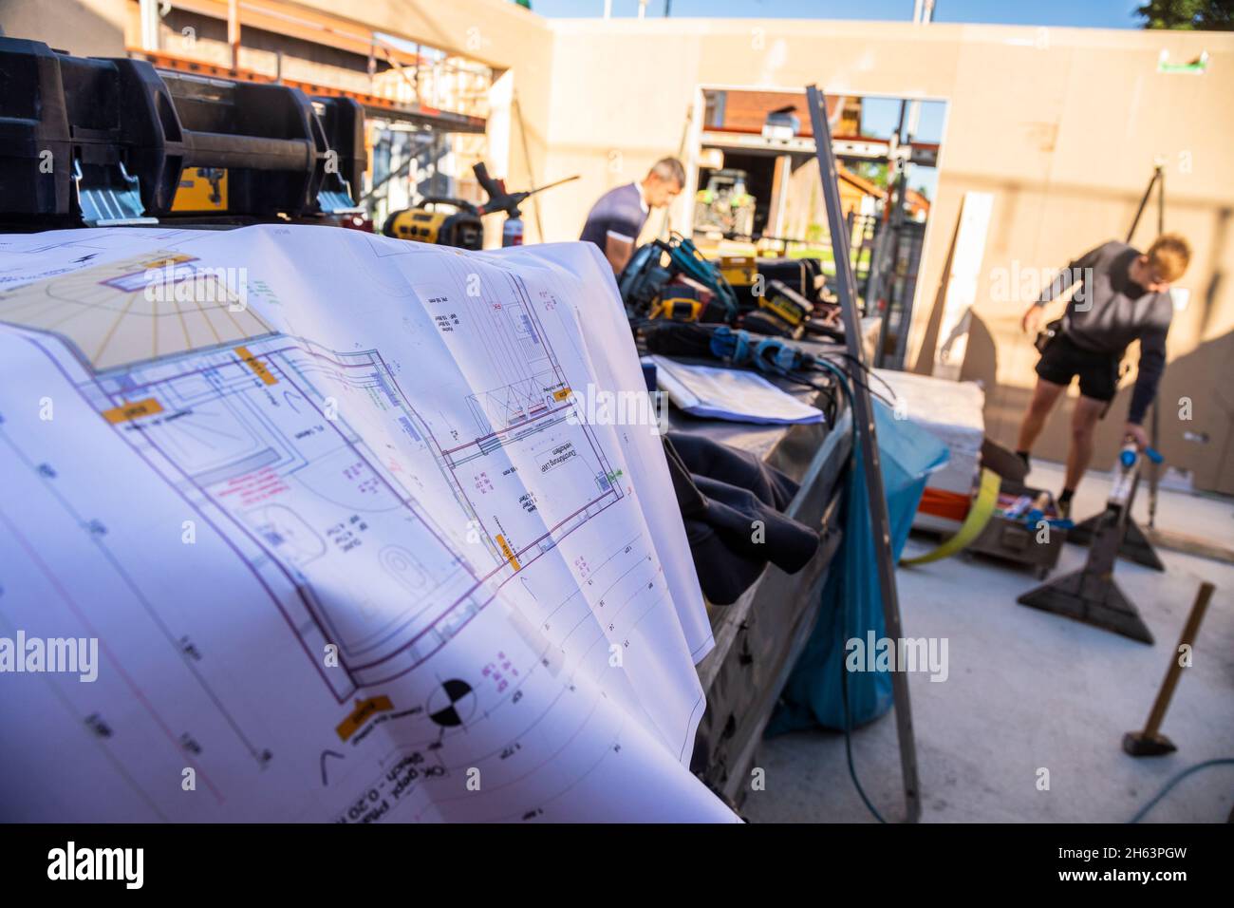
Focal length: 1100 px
Operator: depth from camera for the worker bending over at x=1102, y=342
Answer in cm. Say it as you would aloud.
Robot: Four hundred seventy centimetres
Operator: Estimate how far from the lens the white paper sheet at x=729, y=394 is. Answer in cm. Say it as you would aloud.
Robot: Two hundred forty-two centimetres
